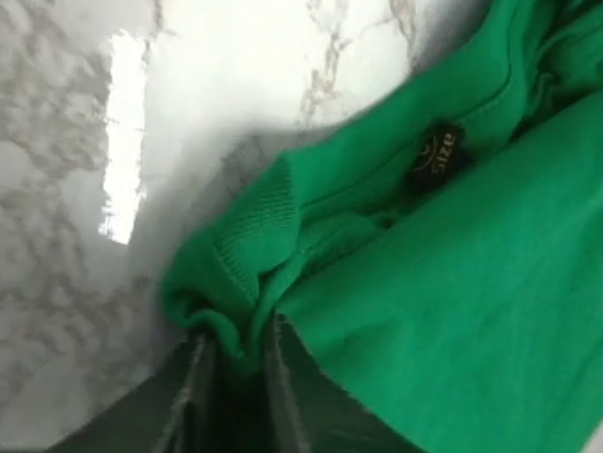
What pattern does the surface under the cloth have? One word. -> Marbled
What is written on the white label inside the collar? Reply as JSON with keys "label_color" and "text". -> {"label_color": "black, not white", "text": "size"}
Quick one: the point at (16, 70) nearer the lens than the point at (354, 107)? -> Yes
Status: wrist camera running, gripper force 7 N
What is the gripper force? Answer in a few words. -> 7 N
closest to cam between the point at (214, 307) and the green t-shirt at pixel (430, 261)? -> The point at (214, 307)
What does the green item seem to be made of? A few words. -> Soft knit fabric
